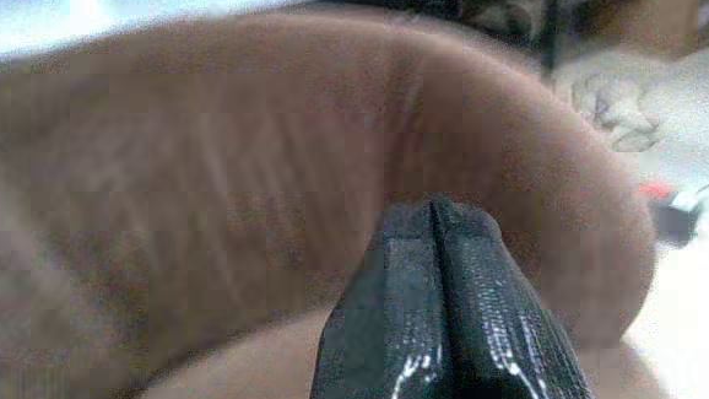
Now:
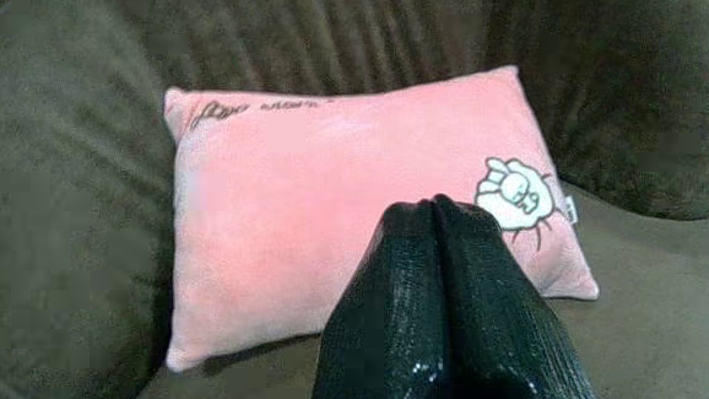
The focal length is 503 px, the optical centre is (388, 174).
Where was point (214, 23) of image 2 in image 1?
[104, 182]
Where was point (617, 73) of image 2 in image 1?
[502, 215]
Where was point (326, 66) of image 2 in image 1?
[223, 215]
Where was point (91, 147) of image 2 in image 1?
out of view
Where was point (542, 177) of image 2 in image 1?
hidden
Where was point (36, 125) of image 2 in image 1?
out of view
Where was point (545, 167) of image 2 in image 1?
hidden
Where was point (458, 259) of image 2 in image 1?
on the gripper
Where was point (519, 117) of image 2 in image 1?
hidden
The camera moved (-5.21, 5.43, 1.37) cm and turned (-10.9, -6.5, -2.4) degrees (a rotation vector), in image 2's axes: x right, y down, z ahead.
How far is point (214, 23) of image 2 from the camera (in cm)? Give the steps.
In image 1: (104, 182)
Lens distortion: small
Corrected for the turn = (104, 182) rotated by (10.9, 6.5, 2.4) degrees = (173, 77)
Disparity in y = 77 - 23 = 54 px
Pixels from centre = 77 - 174 = -97 px
Depth = (focal length * move down - pixels from centre * move ahead) / disparity = (503 * 5.43 - (-97) * 1.37) / 54 = (2731.29 - (-132.89)) / 54 = 2864.18 / 54 = 53.0 cm
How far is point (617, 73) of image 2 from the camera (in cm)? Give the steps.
In image 1: (502, 215)
Lens distortion: small
Corrected for the turn = (502, 215) rotated by (10.9, 6.5, 2.4) degrees = (564, 125)
Disparity in x = 564 - 617 = -53 px
Pixels from centre = 564 - 388 = 176 px
Depth = (focal length * move right - pixels from centre * move ahead) / disparity = (503 * (-5.21) - 176 * 1.37) / (-53) = (-2620.63 - 241.12) / (-53) = -2861.75 / (-53) = 54.0 cm
